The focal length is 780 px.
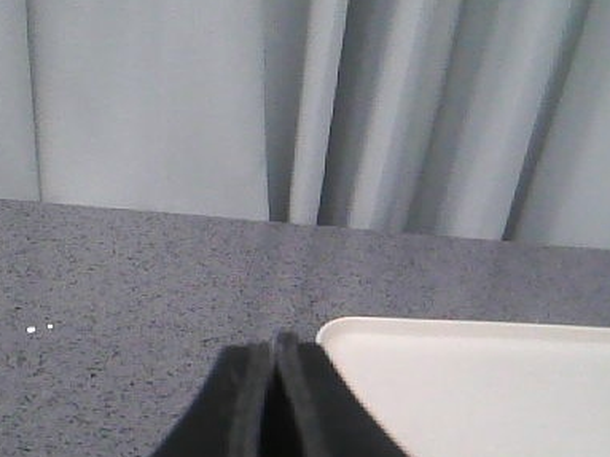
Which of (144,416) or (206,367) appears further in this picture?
(206,367)

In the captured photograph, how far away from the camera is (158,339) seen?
1.613 feet

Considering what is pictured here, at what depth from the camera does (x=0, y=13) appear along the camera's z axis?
55.5 centimetres

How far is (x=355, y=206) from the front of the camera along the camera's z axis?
70.5cm

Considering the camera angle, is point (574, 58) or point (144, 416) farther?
point (574, 58)

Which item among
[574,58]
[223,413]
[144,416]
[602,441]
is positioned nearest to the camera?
[223,413]

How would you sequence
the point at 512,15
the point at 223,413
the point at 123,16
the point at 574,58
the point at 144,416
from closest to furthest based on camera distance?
the point at 223,413 → the point at 144,416 → the point at 123,16 → the point at 512,15 → the point at 574,58

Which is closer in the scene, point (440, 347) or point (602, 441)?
point (602, 441)

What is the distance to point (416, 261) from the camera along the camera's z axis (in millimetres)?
645

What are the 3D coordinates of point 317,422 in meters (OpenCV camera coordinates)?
(0.001, 0.023, 0.092)

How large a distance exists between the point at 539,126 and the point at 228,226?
29.3 cm

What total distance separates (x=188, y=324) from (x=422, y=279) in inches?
7.97

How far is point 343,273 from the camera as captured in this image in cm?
60.9

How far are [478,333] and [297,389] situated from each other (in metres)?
0.464

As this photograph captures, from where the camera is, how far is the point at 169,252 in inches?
23.44

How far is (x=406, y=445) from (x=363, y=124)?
0.313 m

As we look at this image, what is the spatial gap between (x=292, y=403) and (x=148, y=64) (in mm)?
536

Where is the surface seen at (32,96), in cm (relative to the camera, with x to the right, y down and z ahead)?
(-21.2, -10.3, 59.9)

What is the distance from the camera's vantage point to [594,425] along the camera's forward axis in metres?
0.482

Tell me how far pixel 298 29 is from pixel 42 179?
242mm

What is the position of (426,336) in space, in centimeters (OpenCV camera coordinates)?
(8.2, 7.4, 53.7)

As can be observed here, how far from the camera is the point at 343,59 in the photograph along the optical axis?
644 millimetres

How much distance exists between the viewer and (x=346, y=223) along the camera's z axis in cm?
71.5
